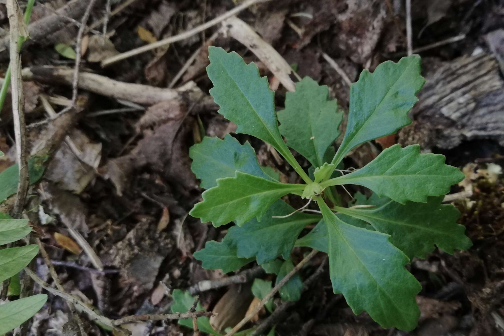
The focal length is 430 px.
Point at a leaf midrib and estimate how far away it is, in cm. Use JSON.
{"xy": [367, 269], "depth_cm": 16.4}
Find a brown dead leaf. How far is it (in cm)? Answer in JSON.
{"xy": [158, 148], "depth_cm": 23.0}
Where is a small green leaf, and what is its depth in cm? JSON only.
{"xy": [404, 175], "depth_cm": 16.0}
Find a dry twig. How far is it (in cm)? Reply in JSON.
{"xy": [119, 320], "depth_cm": 17.3}
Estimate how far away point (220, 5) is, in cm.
25.6
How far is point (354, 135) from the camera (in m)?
0.182
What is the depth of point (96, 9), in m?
0.248
